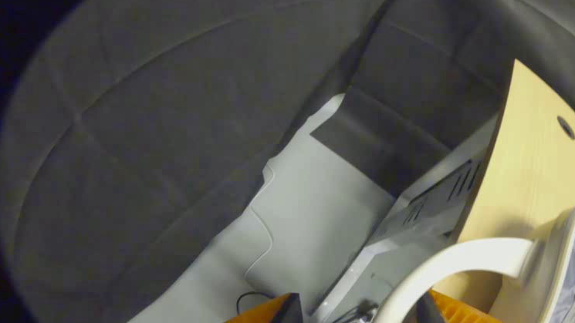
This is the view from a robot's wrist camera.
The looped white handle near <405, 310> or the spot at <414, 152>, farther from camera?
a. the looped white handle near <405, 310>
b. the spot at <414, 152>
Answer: b. the spot at <414, 152>
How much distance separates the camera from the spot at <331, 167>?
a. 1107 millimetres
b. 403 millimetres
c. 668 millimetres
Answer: a. 1107 millimetres
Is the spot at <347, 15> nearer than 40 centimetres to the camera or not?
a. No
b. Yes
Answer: a. No
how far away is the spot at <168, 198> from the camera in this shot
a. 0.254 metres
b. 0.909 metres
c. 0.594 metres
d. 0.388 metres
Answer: c. 0.594 metres
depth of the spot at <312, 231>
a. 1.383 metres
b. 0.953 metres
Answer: b. 0.953 metres
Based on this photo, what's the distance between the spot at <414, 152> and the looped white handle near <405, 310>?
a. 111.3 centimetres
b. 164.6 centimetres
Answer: a. 111.3 centimetres
